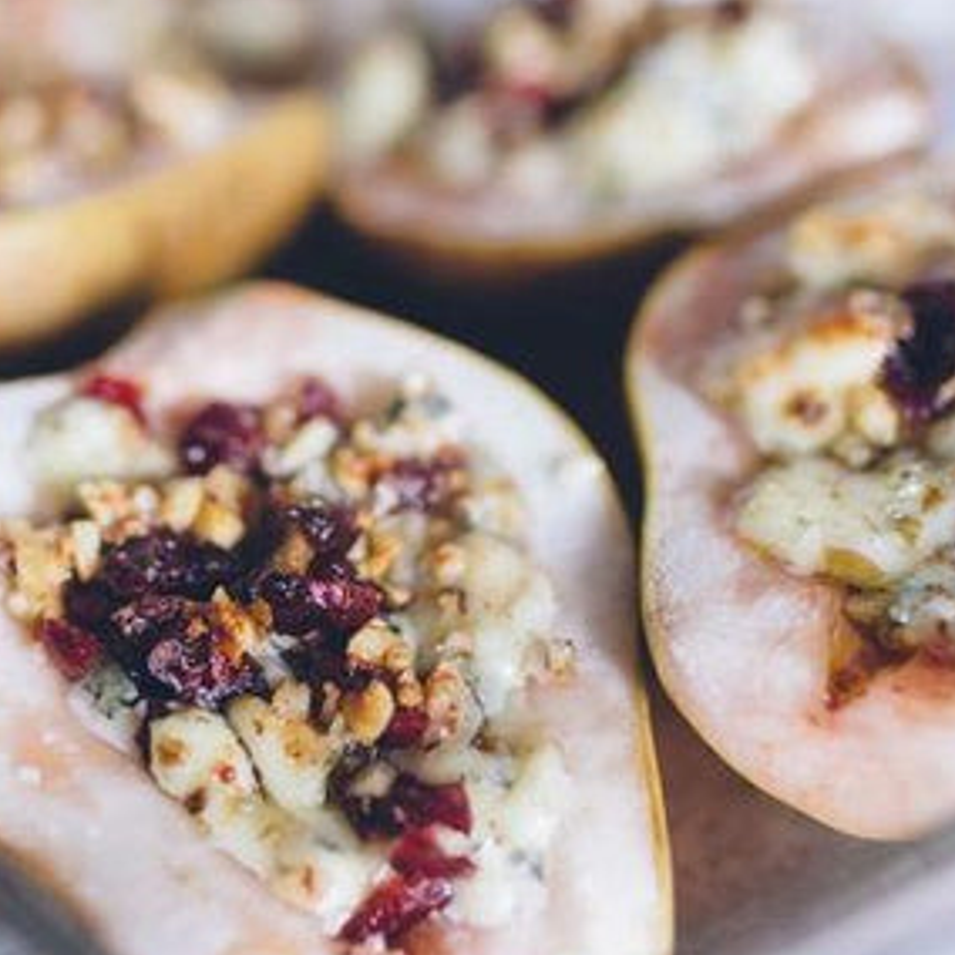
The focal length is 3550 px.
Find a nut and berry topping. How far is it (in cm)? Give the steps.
Pixel: (304, 637)
Edge pixels: (68, 395), (539, 899)
Apparent size = √((539 − 68)² + (899 − 395)²) = 690 px
Physical size ≈ 6.1 cm
Distance = focal length × physical size ÷ apparent size = 3550 × 6.1 ÷ 690 = 31.4 cm
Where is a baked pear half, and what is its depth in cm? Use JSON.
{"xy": [284, 674], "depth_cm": 31.0}
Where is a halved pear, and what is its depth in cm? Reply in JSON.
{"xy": [142, 835], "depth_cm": 30.1}
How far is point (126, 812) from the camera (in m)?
0.303
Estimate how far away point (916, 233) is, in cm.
35.6
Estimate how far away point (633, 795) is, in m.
0.306
